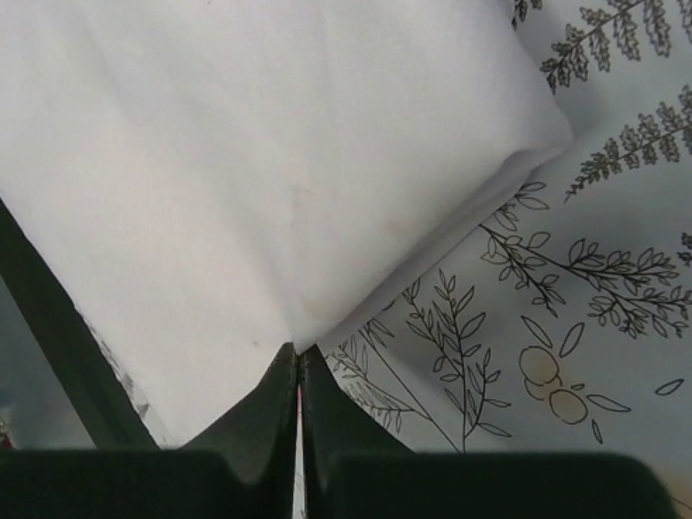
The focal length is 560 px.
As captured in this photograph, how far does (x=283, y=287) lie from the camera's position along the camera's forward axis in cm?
14.4

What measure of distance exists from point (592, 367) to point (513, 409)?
24mm

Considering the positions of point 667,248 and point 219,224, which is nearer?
point 667,248

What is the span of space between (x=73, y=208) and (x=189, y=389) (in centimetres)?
7.8

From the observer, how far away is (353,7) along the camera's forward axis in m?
0.109

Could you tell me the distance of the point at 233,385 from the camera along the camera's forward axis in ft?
0.557

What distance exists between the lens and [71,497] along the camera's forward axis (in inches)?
1.19

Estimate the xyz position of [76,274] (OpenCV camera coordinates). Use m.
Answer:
(-0.102, 0.006, 0.202)

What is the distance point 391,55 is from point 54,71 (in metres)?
0.133

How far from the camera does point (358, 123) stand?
0.379ft

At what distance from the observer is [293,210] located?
135mm

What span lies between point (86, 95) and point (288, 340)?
0.341 ft

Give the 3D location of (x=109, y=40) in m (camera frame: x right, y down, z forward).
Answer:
(-0.069, -0.064, 0.159)

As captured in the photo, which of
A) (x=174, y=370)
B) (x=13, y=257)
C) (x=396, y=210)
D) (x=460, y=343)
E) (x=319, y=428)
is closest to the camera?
(x=319, y=428)

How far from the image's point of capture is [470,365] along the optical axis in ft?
0.453

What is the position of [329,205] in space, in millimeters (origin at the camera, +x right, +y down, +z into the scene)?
(-4, -12, 126)

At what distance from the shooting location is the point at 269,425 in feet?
0.286

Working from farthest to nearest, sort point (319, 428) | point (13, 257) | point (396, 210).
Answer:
point (13, 257) → point (396, 210) → point (319, 428)

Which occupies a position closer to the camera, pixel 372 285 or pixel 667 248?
pixel 667 248

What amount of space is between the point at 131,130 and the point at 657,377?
0.151m

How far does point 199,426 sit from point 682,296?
14.9cm

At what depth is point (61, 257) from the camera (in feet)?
0.673

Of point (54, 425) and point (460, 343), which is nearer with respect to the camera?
point (460, 343)
